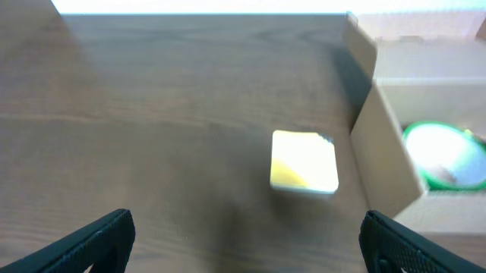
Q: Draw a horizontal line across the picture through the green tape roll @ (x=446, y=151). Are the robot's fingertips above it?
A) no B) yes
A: A
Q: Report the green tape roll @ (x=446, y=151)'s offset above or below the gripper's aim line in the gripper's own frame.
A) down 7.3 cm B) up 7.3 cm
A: A
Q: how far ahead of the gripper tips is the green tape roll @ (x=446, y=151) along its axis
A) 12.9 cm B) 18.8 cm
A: B
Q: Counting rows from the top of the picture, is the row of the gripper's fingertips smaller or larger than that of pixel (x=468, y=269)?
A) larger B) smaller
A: B
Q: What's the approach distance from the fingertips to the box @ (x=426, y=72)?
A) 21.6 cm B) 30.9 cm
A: A
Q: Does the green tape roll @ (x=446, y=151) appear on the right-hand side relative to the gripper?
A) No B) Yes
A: B
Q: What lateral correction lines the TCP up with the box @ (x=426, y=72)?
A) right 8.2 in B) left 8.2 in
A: A
